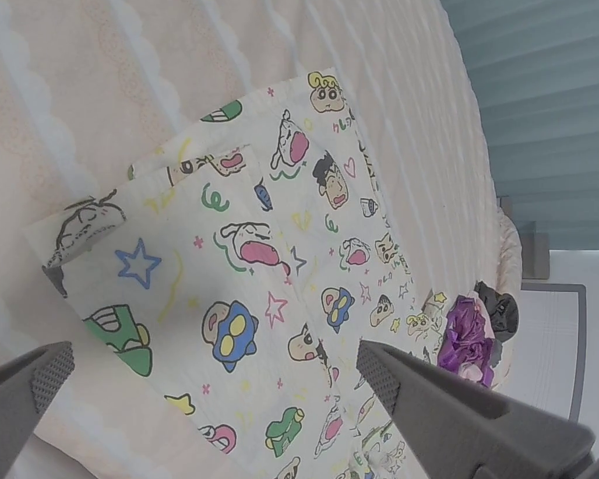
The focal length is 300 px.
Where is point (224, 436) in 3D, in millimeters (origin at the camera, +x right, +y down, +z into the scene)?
(-46, 144, 197)

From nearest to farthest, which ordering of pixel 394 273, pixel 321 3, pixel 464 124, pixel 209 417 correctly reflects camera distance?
pixel 209 417 < pixel 321 3 < pixel 394 273 < pixel 464 124

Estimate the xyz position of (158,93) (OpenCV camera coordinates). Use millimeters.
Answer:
(-86, -92, 162)

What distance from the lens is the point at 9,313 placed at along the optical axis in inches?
4.11

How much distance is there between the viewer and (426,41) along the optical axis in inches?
24.91

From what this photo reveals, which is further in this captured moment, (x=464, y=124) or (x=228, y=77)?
(x=464, y=124)

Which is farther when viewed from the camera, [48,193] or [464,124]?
[464,124]

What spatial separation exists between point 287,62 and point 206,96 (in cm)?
10.6

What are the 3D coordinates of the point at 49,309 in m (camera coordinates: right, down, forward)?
(-0.124, 0.040, 0.120)

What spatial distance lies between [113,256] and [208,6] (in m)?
0.20

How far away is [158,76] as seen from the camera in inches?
6.32

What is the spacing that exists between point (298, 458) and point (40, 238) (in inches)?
11.64

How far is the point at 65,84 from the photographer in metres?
0.12

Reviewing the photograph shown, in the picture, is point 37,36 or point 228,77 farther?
point 228,77

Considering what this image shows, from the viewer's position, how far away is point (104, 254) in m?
0.12

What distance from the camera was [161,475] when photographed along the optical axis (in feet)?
0.58

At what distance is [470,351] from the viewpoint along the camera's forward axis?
69.6 centimetres

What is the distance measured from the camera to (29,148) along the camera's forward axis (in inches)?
4.18

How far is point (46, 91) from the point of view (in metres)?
0.11

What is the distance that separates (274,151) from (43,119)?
16.4 cm

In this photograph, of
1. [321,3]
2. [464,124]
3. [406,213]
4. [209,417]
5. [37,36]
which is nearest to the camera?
[37,36]

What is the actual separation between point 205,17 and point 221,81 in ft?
0.18

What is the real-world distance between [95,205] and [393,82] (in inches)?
18.43
